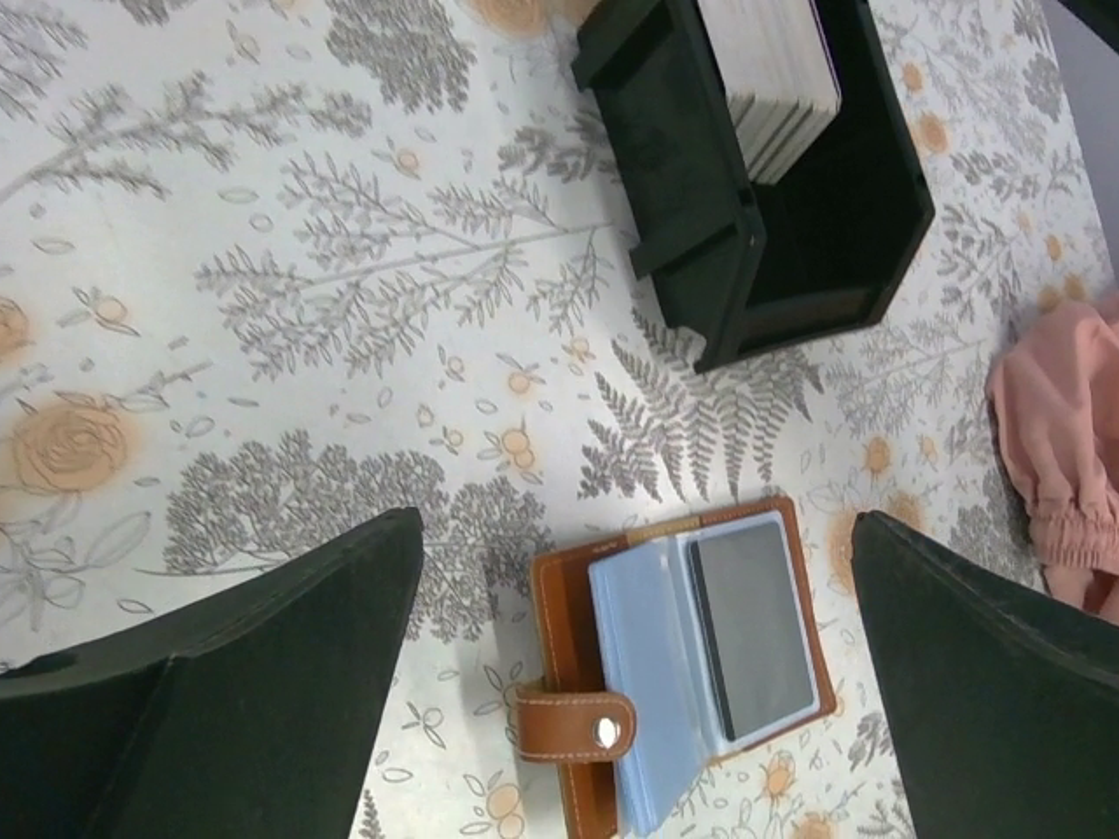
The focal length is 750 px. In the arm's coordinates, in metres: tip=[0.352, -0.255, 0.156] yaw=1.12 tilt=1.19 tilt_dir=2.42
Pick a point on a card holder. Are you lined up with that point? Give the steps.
Card holder: pixel (577, 630)
Where the gripper would land, going straight down: (415, 560)
Gap right in the picture ~ 0.048 m
Gap up in the picture ~ -0.023 m
Picture right, in the arm's axes = (cos(yaw), sin(yaw)) = (cos(1.12), sin(1.12)) = (0.436, 0.900)
Picture up, in the arm's axes = (-sin(yaw), cos(yaw)) = (-0.900, 0.436)
Move = gap right * picture right + gap up * picture up = 0.048 * (0.436, 0.900) + (-0.023) * (-0.900, 0.436) = (0.042, 0.033) m
Target = tip + move = (0.352, -0.255) + (0.042, 0.033) = (0.394, -0.222) m
Length of the move = sqrt(0.042**2 + 0.033**2) = 0.053 m
Lined up (within 0.02 m)? 0.053 >= 0.02, so no
